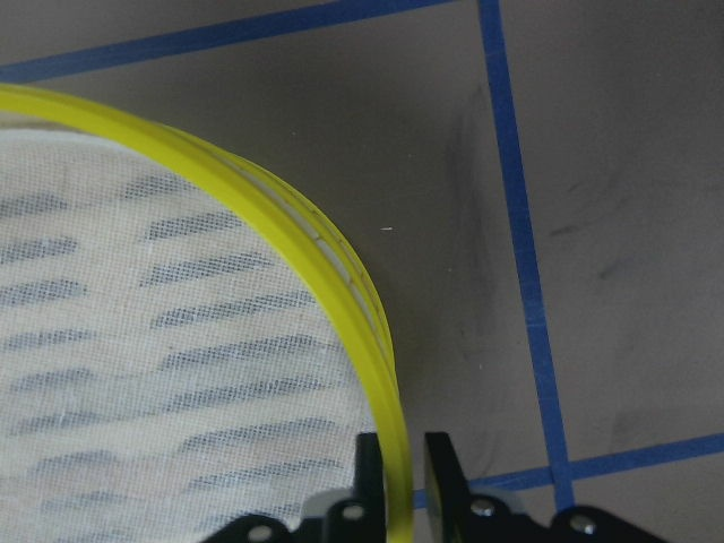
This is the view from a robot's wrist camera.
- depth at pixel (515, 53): 9 inches
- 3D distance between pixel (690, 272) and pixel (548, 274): 3 inches
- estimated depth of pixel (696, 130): 10 inches
